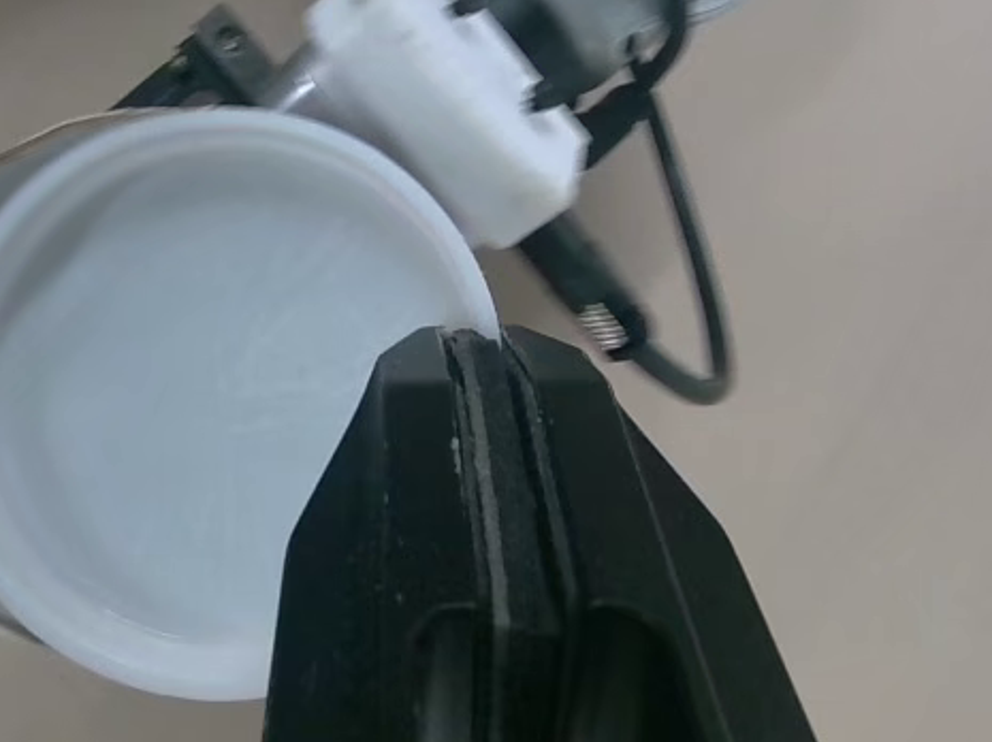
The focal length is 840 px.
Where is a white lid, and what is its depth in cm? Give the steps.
Position in the image: (171, 316)
Edge pixels: (21, 621), (336, 132)
Span in pixels = sqrt((336 - 21)^2 + (621 - 132)^2) = 582 px
True span ≈ 6.7 cm
Depth = focal length * true span / span in pixels = 840 * 6.7 / 582 = 9.7 cm
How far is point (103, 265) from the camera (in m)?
0.101
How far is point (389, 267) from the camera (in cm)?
10.7
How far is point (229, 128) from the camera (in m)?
0.097
